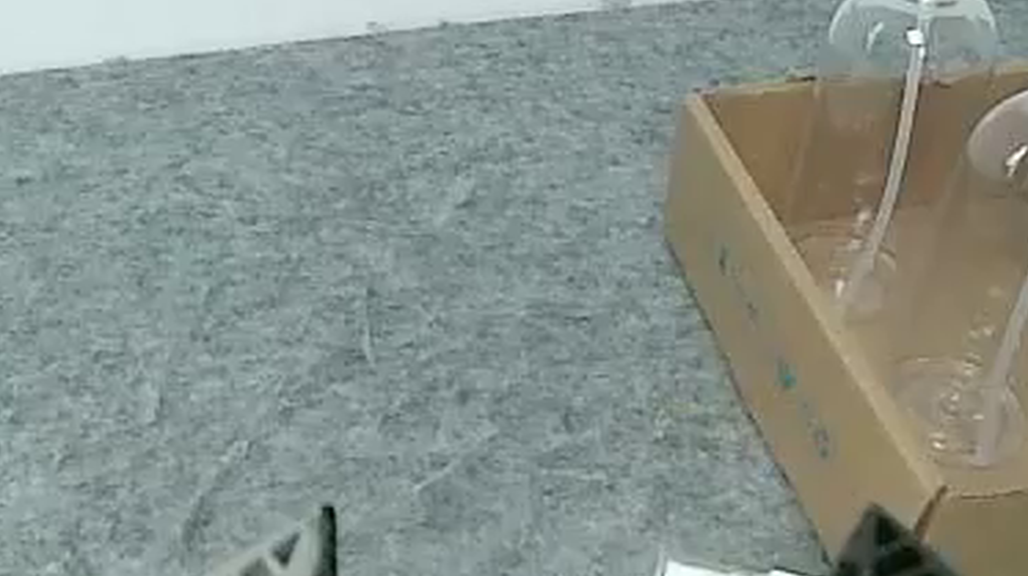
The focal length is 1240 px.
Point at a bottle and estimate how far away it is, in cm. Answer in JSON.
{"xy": [913, 28], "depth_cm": 28.3}
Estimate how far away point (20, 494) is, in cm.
27.9
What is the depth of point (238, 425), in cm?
29.3
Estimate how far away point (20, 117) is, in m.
0.380
